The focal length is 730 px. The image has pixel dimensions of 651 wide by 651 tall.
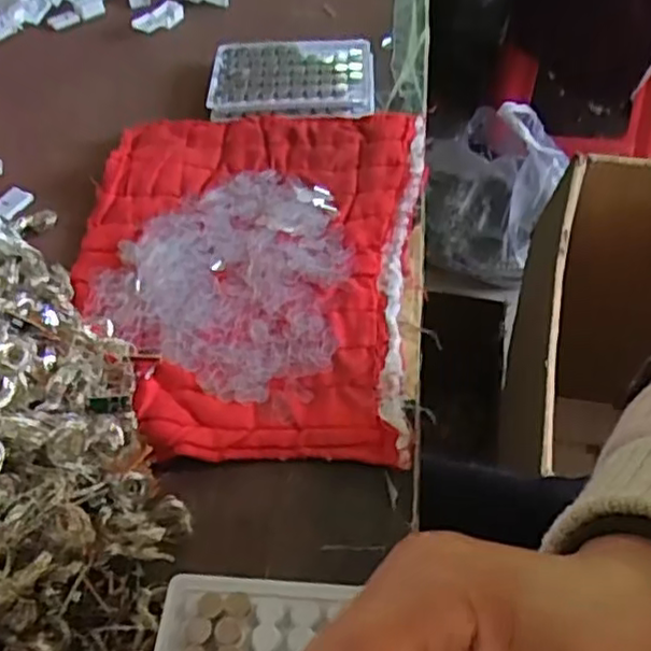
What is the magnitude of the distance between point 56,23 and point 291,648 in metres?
0.661

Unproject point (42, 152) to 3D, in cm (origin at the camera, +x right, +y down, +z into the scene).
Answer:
(-22.6, -13.8, 58.6)

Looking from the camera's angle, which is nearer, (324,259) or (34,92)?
(324,259)

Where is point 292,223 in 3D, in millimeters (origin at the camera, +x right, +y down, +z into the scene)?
(-22, -69, 494)

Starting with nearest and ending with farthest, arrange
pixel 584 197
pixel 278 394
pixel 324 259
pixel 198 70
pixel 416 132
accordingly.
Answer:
1. pixel 278 394
2. pixel 324 259
3. pixel 416 132
4. pixel 198 70
5. pixel 584 197

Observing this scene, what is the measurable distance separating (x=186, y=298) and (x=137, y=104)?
265 mm

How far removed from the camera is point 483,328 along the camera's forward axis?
1038mm

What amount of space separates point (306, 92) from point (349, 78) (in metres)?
0.046

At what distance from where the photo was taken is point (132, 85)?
25.89 inches

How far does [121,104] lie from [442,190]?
2.950 feet

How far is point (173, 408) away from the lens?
1.314 ft

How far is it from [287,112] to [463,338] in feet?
1.834

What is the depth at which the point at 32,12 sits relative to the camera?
736mm

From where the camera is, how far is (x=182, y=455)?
1.246 feet

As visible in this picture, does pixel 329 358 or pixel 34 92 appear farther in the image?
pixel 34 92

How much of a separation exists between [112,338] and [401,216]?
0.205 metres

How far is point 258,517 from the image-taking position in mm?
367

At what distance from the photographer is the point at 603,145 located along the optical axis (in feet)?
4.736

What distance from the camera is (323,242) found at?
0.480 meters

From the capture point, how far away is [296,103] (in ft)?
1.884

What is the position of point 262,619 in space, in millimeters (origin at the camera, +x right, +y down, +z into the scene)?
(-28, 129, 320)

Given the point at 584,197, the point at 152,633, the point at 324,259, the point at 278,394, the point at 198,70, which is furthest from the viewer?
the point at 584,197

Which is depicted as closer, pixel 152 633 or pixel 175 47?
pixel 152 633
